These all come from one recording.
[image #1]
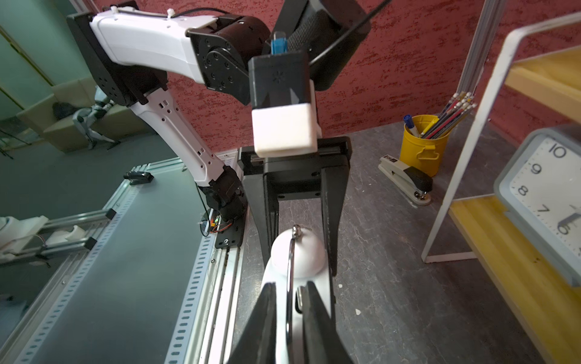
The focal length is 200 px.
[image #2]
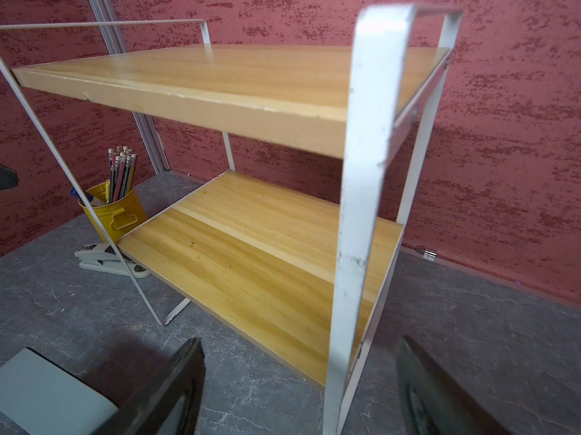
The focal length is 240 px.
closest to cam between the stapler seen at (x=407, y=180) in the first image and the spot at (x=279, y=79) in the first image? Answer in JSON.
{"estimate": "spot at (x=279, y=79) in the first image"}
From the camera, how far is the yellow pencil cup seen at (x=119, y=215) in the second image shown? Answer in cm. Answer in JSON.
{"estimate_cm": 46}
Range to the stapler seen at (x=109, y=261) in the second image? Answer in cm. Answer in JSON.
{"estimate_cm": 47}
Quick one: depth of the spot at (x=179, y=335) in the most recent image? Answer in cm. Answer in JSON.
{"estimate_cm": 38}
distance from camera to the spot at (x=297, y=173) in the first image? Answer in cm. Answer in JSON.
{"estimate_cm": 17}
